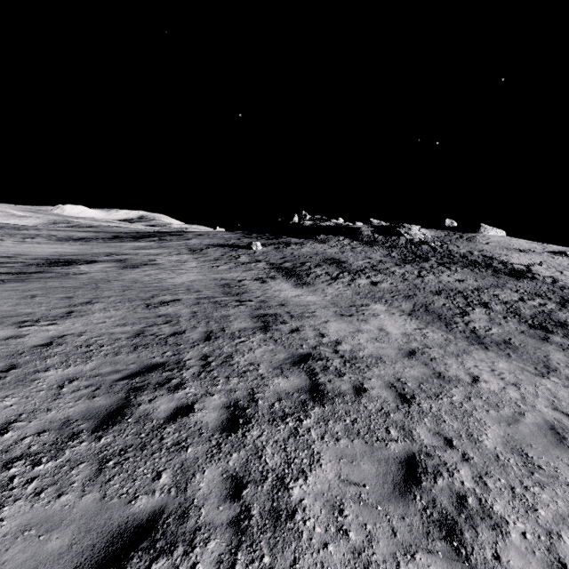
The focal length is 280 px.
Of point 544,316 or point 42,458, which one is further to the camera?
point 544,316

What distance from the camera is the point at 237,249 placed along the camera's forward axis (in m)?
35.9

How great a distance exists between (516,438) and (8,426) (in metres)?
9.36

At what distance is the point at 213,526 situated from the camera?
343cm

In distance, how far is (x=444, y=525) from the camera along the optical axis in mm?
3834

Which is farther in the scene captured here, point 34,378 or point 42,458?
point 34,378

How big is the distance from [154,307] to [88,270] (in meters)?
8.97

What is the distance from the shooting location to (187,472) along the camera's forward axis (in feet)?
13.6

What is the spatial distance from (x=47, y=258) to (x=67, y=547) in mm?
23335

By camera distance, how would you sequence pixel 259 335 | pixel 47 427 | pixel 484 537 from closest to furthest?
pixel 484 537, pixel 47 427, pixel 259 335

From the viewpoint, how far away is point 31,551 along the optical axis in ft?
9.87

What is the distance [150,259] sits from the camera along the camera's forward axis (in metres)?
25.1

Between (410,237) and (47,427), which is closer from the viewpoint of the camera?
(47,427)

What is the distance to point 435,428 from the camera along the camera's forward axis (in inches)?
231

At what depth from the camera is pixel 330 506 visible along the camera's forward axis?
12.8 ft

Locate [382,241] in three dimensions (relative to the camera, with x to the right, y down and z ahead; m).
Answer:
(15.68, -6.88, 45.41)

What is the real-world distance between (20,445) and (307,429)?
14.9ft

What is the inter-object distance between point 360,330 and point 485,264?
28089 mm

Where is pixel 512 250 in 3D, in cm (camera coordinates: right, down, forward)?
(3216, -483, 4012)

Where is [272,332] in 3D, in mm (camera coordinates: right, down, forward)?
(-427, 1726, 10133)

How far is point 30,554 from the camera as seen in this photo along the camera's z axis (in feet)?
9.78

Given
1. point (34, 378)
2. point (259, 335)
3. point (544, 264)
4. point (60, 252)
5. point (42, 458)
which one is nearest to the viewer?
point (42, 458)

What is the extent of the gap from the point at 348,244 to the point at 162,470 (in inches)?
1700
